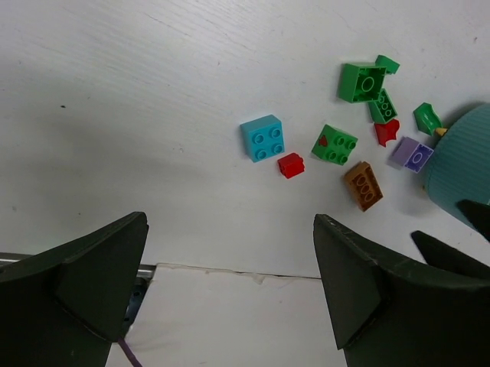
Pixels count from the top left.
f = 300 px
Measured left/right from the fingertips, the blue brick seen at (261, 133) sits 2.3 cm right.
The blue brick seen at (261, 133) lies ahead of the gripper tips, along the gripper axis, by 11.7 cm.
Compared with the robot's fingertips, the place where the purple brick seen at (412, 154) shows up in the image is higher.
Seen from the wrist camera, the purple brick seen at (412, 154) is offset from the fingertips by 19.9 cm right.
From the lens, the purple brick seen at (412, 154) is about 33.6 cm away.
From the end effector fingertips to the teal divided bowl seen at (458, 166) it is 30.7 cm.
